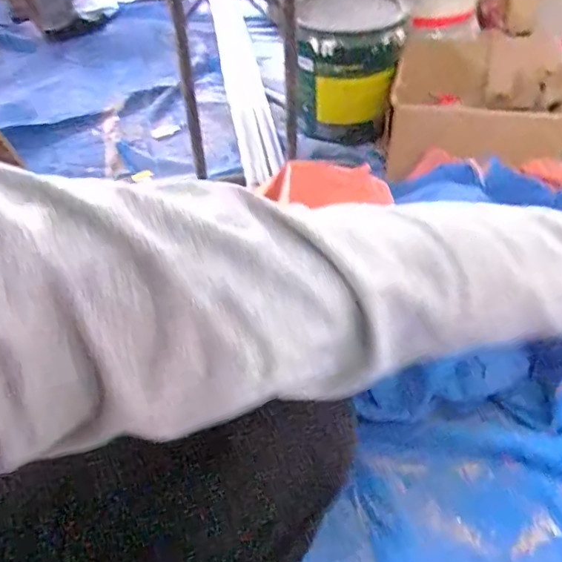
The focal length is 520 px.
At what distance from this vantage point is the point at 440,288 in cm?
27.2

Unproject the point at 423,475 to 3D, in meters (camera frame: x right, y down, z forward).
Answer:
(0.209, 0.285, 0.775)

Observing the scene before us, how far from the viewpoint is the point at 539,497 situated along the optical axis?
2.524ft

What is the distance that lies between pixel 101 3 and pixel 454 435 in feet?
7.75

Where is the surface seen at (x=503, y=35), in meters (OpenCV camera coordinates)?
(0.648, -0.715, 1.538)

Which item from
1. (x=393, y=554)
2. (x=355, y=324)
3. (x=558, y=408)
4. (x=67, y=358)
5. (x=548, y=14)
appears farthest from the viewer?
(x=548, y=14)

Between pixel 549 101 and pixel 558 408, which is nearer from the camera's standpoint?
pixel 558 408

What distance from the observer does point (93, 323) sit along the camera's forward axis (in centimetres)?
18.5

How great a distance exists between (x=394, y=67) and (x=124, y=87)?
0.91 metres

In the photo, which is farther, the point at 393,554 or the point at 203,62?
the point at 203,62

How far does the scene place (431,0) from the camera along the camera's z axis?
1.32 metres

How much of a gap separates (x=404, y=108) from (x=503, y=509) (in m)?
0.81

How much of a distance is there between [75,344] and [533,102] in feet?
4.65

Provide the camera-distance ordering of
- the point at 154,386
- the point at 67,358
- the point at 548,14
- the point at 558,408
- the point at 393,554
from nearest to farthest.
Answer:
the point at 67,358, the point at 154,386, the point at 393,554, the point at 558,408, the point at 548,14

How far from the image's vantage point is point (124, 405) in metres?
0.20

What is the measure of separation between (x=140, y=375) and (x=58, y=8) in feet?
8.13

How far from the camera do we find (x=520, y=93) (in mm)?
1327

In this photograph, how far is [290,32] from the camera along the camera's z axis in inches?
48.18

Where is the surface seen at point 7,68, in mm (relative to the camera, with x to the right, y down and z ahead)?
(-1081, -840, 1993)

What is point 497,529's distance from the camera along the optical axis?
73.6 cm

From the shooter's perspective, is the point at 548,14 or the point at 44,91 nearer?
the point at 548,14

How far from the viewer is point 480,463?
79.5 cm

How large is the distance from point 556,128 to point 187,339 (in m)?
1.13
